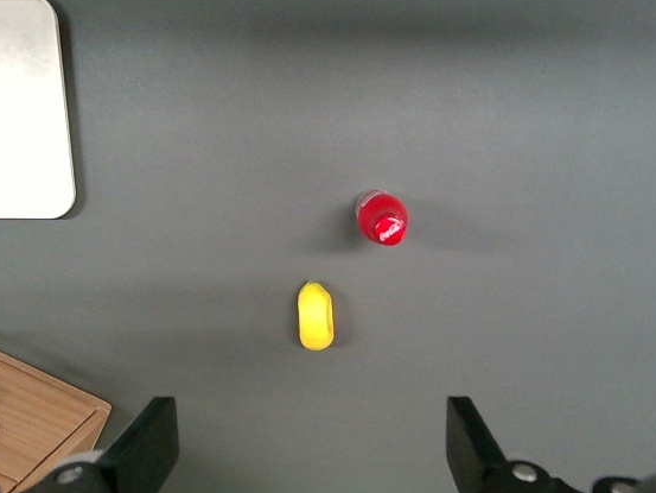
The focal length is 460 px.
<question>Give the depth of the spot at pixel 477,307 relative to the camera. A rough figure will do.</question>
<answer>Approximately 60 centimetres.</answer>
<question>Give the depth of the spot at pixel 220,409 relative to the camera. A rough figure will do.</question>
<answer>Approximately 63 centimetres.</answer>
<question>Give the depth of the spot at pixel 375,92 relative to the camera. A rough figure will do.</question>
<answer>Approximately 56 centimetres.</answer>
<question>Give the depth of the spot at pixel 344,440 relative to the camera. A rough figure will do.</question>
<answer>Approximately 64 centimetres.</answer>
<question>Give the depth of the spot at pixel 310,89 relative to the camera. A rough figure will do.</question>
<answer>Approximately 56 centimetres.</answer>
<question>Give the depth of the spot at pixel 348,20 relative to the camera. A rough figure will do.</question>
<answer>Approximately 54 centimetres.</answer>
<question>How far is the spot at pixel 375,92 to the spot at pixel 477,307? A rough figure will do.</question>
<answer>Approximately 31 centimetres.</answer>
